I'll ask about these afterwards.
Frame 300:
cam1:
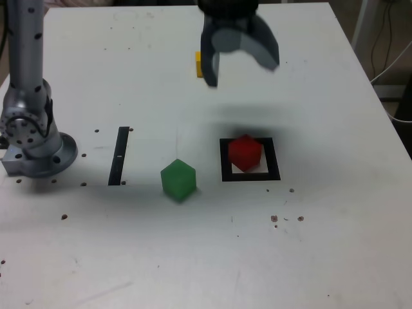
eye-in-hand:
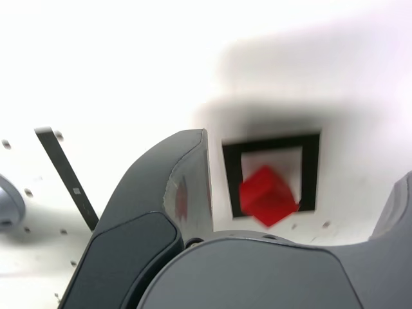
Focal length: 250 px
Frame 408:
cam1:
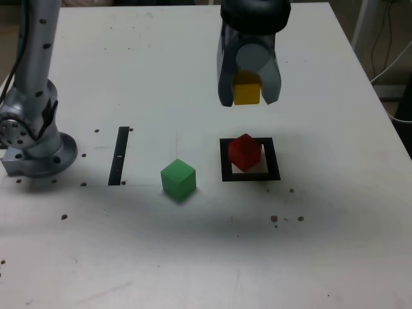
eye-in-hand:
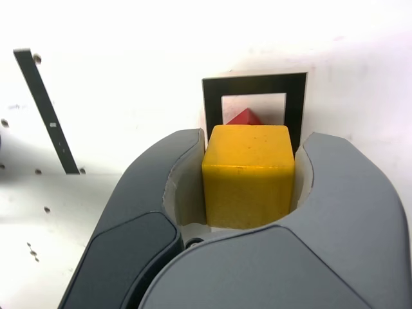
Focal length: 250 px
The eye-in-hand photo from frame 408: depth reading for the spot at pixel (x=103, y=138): 29 cm
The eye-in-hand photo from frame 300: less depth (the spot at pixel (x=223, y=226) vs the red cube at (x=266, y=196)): the red cube at (x=266, y=196)
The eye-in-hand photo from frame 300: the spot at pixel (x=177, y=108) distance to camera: 24 cm
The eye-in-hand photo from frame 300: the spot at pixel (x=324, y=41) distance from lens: 20 cm
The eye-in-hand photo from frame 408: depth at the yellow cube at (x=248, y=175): 10 cm
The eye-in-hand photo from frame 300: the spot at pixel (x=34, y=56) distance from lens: 22 cm
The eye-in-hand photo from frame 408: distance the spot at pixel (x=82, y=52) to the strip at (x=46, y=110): 8 cm
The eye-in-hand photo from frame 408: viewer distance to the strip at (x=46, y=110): 28 cm
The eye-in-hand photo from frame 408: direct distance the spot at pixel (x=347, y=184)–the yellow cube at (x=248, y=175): 4 cm
